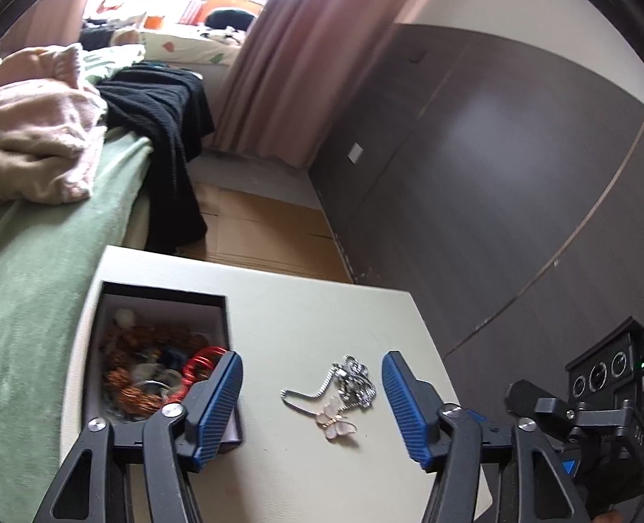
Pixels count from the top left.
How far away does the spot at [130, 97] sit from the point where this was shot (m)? Around 0.426 meters.
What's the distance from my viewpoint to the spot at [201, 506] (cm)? Roughly 12.3 centimeters from the viewpoint.
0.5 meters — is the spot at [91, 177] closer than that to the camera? Yes.
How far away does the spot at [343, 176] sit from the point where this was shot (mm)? Close to 1367 millimeters.
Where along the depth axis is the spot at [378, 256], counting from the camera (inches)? Depth: 41.2 inches.
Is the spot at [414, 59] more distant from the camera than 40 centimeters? Yes.
